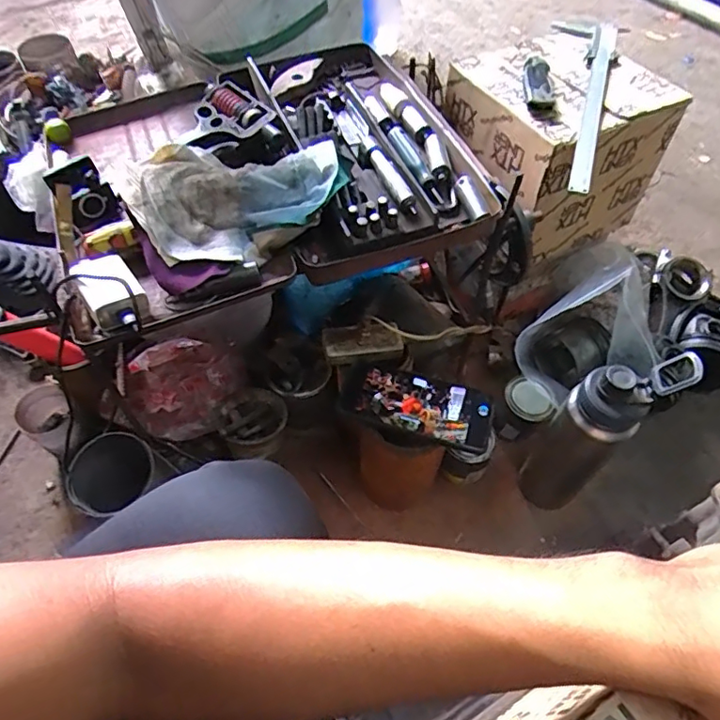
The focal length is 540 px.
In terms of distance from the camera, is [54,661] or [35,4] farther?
[35,4]

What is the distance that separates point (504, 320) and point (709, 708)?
29.83 inches

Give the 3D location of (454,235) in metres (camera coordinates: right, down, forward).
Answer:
(0.091, -0.119, 0.531)

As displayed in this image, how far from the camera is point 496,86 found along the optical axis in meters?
0.683

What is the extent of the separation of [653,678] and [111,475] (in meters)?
0.567

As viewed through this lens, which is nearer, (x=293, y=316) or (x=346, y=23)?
(x=293, y=316)

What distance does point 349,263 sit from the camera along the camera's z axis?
504 mm

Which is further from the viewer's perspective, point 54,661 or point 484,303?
point 484,303

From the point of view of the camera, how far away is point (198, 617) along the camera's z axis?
230 mm

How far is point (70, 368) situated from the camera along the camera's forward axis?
2.302 ft

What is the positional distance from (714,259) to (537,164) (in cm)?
59.4

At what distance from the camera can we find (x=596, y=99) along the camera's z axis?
662mm

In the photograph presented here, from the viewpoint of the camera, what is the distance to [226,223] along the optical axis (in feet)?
1.672

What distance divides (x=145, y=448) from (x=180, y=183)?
298 mm

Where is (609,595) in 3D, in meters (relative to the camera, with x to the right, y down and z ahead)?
(0.100, 0.095, 0.217)

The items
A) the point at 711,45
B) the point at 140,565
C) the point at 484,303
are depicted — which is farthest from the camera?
the point at 711,45

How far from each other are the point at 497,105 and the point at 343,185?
0.901ft

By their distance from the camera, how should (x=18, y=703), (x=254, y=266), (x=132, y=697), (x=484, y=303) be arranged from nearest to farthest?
1. (x=18, y=703)
2. (x=132, y=697)
3. (x=254, y=266)
4. (x=484, y=303)

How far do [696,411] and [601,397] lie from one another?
1.221ft

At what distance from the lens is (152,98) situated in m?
0.692

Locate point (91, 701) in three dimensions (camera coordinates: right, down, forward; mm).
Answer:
(-107, 137, 211)

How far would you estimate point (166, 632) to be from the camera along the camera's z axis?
0.743 ft

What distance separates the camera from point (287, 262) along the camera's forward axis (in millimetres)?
518
